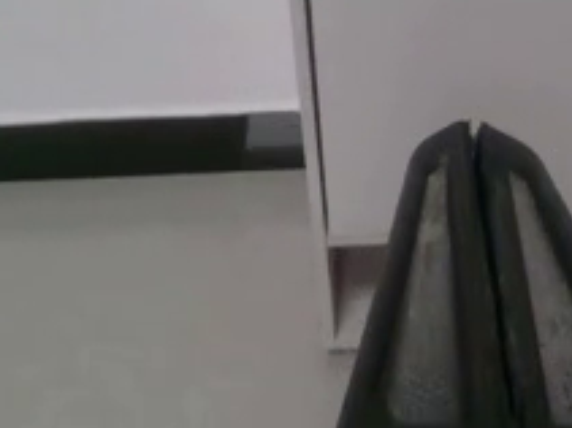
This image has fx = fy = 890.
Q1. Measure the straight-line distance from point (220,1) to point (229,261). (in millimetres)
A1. 234

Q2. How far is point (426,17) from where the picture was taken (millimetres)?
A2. 511

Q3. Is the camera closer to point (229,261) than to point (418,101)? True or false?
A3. False

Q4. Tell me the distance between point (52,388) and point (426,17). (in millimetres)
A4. 439

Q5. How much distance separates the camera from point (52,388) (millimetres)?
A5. 748

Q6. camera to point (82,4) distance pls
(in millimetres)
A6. 807

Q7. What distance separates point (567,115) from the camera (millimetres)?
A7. 563

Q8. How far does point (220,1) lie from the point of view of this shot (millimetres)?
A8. 799

